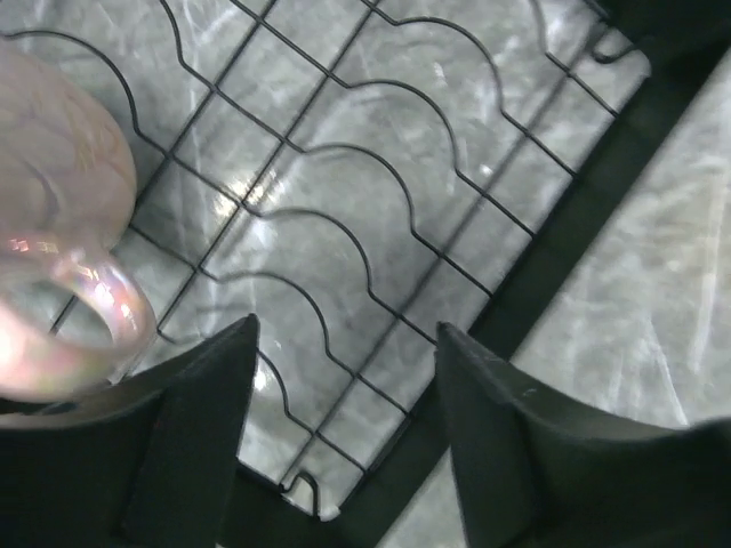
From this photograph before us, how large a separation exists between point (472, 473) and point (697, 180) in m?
0.243

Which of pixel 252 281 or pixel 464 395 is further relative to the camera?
pixel 252 281

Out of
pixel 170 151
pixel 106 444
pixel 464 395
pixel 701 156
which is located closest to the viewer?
pixel 106 444

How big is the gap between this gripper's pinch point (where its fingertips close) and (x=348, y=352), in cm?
9.3

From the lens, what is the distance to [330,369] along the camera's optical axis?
0.239m

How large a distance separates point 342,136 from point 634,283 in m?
0.184

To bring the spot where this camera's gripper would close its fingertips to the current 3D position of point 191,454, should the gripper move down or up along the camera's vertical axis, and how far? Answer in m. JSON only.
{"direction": "down", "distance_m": 0.020}

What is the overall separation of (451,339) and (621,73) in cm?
20.5

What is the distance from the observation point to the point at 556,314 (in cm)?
25.0

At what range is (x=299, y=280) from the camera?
0.232 m

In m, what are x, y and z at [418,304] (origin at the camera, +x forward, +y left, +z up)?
(0.240, -0.029, -0.015)

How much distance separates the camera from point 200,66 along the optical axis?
21.5 cm

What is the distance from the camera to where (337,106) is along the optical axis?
224mm

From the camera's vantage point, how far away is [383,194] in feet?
0.759

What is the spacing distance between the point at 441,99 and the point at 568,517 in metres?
0.210

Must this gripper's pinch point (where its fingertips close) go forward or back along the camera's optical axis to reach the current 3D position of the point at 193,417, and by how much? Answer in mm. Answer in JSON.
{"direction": "back", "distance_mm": 55}

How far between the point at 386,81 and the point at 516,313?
140 millimetres

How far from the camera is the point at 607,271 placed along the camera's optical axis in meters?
0.250

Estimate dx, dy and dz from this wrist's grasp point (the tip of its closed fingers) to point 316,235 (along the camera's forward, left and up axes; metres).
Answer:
(0.081, 0.018, 0.039)

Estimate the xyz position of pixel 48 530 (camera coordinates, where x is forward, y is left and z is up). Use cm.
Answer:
(5.7, 4.0, -3.3)

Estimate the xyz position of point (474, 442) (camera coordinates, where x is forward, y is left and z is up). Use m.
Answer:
(0.100, -0.025, -0.037)

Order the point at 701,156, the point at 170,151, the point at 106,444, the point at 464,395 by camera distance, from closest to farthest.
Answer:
the point at 106,444 < the point at 464,395 < the point at 170,151 < the point at 701,156

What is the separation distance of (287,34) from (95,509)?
0.710 ft

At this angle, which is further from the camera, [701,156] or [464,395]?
[701,156]

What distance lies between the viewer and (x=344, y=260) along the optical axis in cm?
23.3

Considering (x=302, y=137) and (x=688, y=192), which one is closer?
(x=302, y=137)

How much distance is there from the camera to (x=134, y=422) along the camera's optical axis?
71 mm
